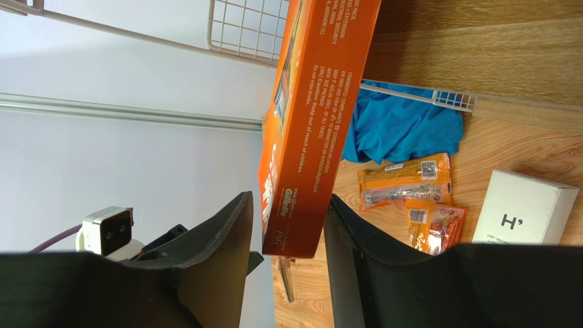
carton pixel = <314, 103>
